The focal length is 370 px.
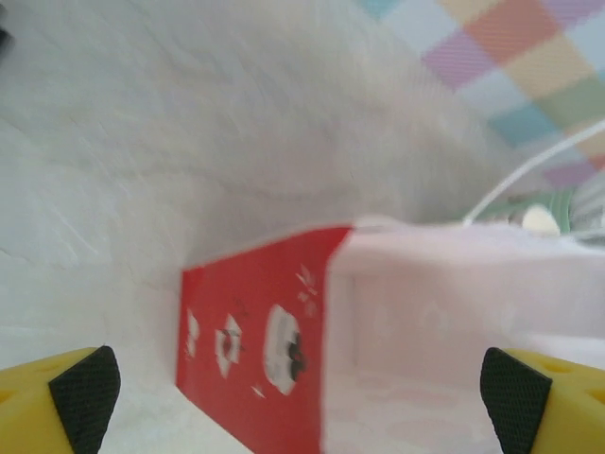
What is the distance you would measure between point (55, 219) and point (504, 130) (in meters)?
0.69

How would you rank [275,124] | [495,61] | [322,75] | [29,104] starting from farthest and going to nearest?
1. [495,61]
2. [322,75]
3. [275,124]
4. [29,104]

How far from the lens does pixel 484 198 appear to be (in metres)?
0.62

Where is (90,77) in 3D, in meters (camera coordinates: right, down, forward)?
(-0.190, -0.139, 0.338)

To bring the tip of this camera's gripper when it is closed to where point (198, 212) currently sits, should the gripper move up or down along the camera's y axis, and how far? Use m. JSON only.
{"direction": "up", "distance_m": 0.051}

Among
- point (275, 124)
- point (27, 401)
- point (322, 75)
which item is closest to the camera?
point (27, 401)

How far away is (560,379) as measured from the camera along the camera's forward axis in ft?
0.24

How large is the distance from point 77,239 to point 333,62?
1.219 ft

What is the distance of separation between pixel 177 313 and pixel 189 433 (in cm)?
11.0

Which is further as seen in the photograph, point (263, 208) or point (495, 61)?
point (495, 61)

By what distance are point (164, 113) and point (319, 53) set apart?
0.23 m

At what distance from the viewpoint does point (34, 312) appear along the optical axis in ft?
0.96

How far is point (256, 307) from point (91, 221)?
0.662 feet

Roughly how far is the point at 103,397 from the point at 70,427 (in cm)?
1.2

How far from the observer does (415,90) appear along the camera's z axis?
56.6 cm

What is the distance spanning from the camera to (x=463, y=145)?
60.7 cm

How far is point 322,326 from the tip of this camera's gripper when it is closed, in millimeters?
58

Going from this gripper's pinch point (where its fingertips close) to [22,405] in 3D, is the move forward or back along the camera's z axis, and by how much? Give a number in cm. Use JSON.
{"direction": "back", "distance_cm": 2.8}

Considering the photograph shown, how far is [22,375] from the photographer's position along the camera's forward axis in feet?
0.25

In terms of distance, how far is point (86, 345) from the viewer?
12.10 inches

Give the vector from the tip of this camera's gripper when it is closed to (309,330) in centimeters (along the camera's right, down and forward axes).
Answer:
(0.4, 0.8, 6.5)

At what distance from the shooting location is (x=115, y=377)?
0.312 ft

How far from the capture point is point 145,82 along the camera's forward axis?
1.189 ft

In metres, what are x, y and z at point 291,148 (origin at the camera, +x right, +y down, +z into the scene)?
(-0.007, -0.094, 0.438)

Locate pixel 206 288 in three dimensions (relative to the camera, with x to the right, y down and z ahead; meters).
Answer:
(-0.070, 0.046, 0.285)

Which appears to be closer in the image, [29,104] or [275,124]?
[29,104]

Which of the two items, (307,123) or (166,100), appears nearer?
(166,100)
